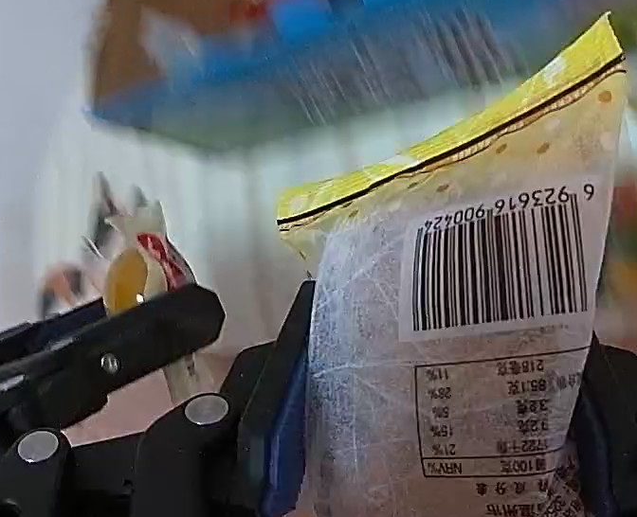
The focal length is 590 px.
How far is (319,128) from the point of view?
0.308 meters

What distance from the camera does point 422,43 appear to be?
20.6 centimetres

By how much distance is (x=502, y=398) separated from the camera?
0.277 feet

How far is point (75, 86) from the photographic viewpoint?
1.090 meters

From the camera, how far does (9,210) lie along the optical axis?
3.205ft

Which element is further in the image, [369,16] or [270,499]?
[369,16]

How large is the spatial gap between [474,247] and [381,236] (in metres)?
0.018

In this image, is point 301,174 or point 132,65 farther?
point 301,174

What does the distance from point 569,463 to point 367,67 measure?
18.6 cm

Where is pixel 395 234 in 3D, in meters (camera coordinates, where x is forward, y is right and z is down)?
(0.101, 0.013, -0.004)

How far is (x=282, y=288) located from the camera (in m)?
0.355

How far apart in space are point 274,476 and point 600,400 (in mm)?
49

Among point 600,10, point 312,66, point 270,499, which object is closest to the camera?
point 270,499

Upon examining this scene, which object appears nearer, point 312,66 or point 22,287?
point 312,66

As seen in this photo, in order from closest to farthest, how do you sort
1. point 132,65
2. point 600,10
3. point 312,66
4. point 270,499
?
1. point 270,499
2. point 600,10
3. point 312,66
4. point 132,65

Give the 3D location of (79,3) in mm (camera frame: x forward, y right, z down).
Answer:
(1101, -540, -511)

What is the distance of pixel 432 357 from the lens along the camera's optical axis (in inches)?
3.61

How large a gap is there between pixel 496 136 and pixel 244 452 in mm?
66

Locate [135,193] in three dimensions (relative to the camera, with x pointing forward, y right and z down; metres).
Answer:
(0.470, -0.154, -0.048)

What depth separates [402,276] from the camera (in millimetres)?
98

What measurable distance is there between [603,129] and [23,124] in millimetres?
1135

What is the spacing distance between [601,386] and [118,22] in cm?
27.9

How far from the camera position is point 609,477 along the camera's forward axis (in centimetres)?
6.7
